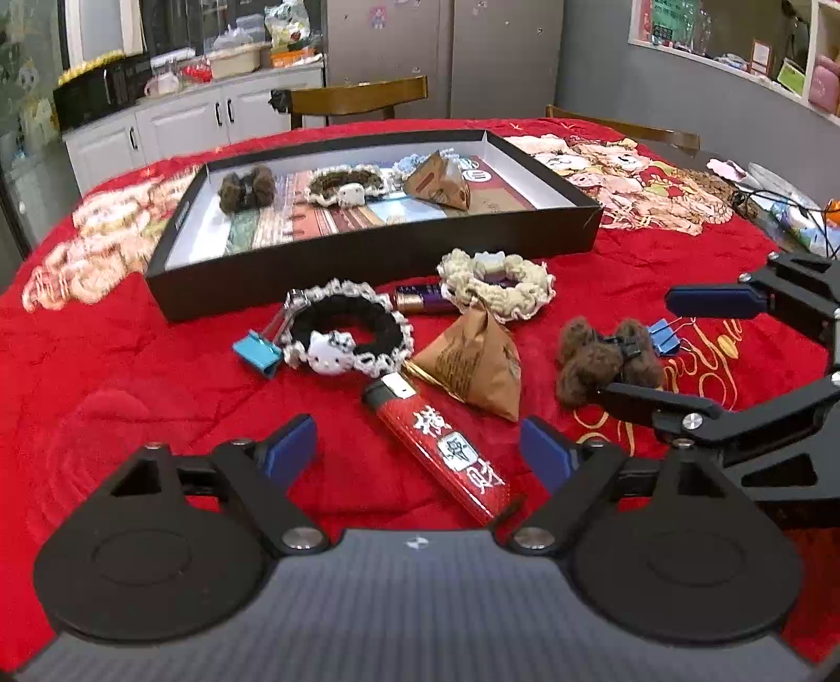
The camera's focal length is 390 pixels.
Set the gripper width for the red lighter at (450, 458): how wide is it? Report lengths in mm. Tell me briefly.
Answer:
In reality, the red lighter at (450, 458) is 20 millimeters wide.
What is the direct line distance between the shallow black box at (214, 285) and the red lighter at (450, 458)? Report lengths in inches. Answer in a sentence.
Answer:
A straight line from the shallow black box at (214, 285) to the red lighter at (450, 458) would be 6.7 inches long.
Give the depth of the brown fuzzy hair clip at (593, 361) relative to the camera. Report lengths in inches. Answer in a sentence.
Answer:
The brown fuzzy hair clip at (593, 361) appears at a camera distance of 6.6 inches.
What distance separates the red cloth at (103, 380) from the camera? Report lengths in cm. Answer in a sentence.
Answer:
Looking through the camera, the red cloth at (103, 380) is about 18.5 centimeters away.
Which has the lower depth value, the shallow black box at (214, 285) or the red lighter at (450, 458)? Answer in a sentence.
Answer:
Looking at the shallow black box at (214, 285) and the red lighter at (450, 458), what sits nearer the lens is the red lighter.
